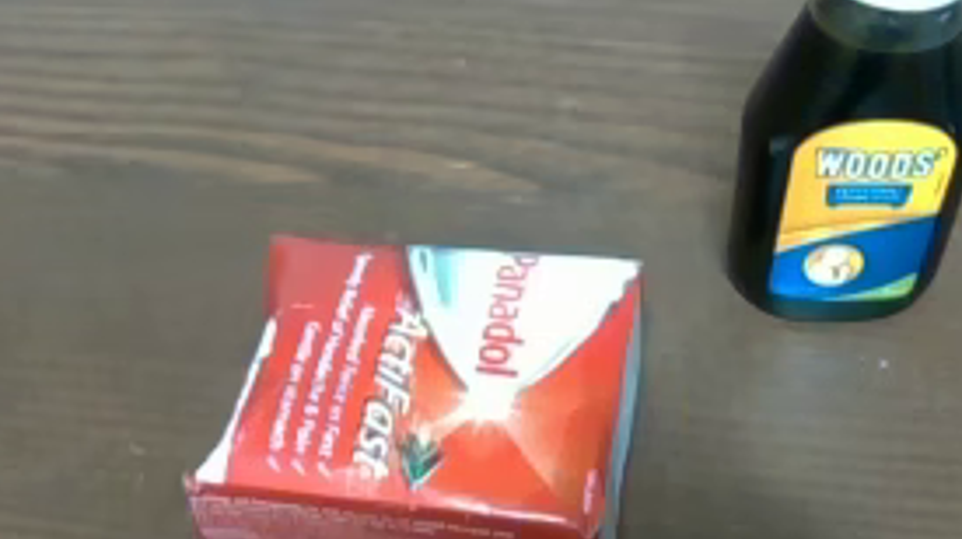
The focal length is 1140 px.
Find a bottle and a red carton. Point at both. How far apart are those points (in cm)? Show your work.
Bottle: at (862, 124), depth ≈ 23.5 cm
Red carton: at (418, 456), depth ≈ 21.9 cm
Offset in the image plane ≈ 11.1 cm
Depth offset = 23.5 - 21.9 = 1.6 cm
Straight-line distance = √(offset in the image plane² + depth offset²) = √(11.1² + 1.6²) = 11.2 cm
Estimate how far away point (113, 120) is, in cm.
33.8
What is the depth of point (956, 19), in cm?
22.5
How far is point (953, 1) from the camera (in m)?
0.220
